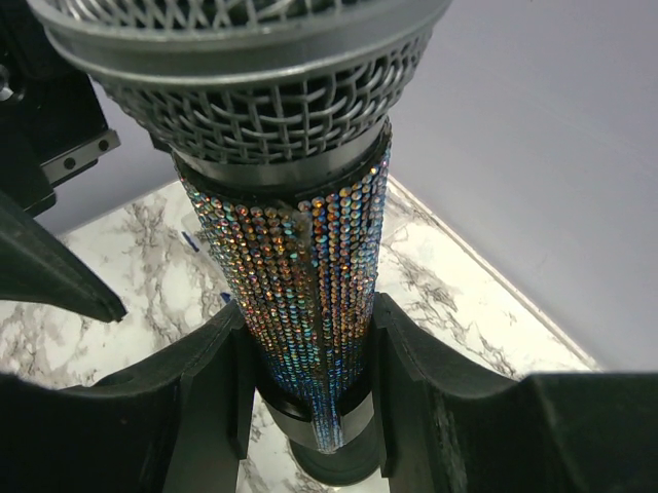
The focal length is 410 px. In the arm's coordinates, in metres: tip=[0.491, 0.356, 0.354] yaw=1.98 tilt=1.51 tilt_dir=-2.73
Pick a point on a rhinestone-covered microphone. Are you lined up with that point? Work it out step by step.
Rhinestone-covered microphone: at (268, 95)
Going straight down, the gripper lands at: (344, 460)
Gap right in the image: about 0.003 m
Gap up in the image: about -0.026 m, after correcting for the viewing angle (in raw pixels, the point is above the landing spot)
Image right, in the arm's axes = (cos(yaw), sin(yaw)) = (cos(1.98), sin(1.98)) = (-0.398, 0.917)
Image up, in the arm's axes = (-sin(yaw), cos(yaw)) = (-0.917, -0.398)
Move = gap right * image right + gap up * image up = 0.003 * (-0.398, 0.917) + (-0.026) * (-0.917, -0.398) = (0.023, 0.013) m
Goal = tip + move = (0.491, 0.356) + (0.023, 0.013) = (0.514, 0.369) m
Length of the move = sqrt(0.023^2 + 0.013^2) = 0.026 m
Lined up (within 0.02 m)? 0.026 >= 0.02, so no
